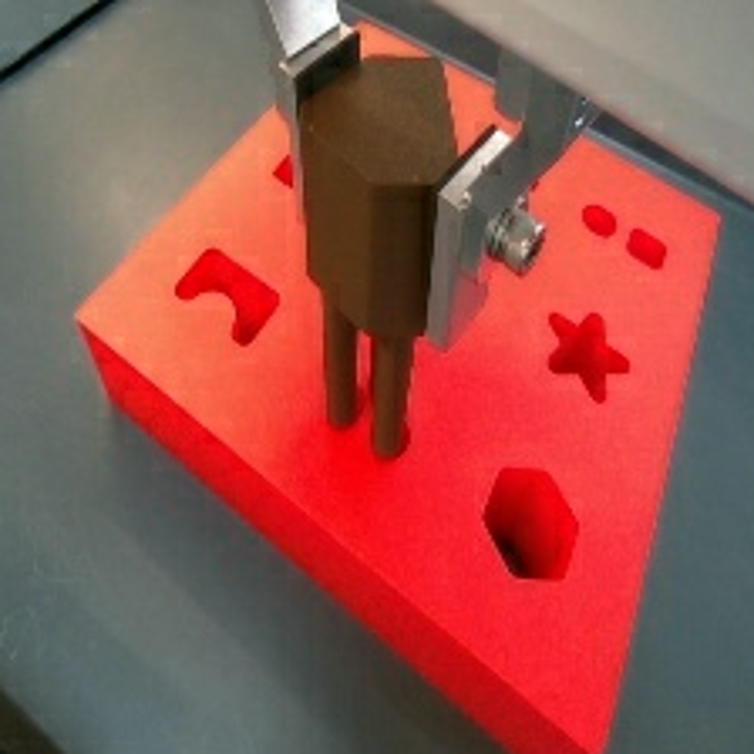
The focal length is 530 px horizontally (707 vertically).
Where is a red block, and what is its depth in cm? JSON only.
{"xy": [486, 584], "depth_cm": 17.9}
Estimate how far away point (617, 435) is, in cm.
21.0
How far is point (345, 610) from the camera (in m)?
0.220
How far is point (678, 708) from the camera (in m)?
0.214
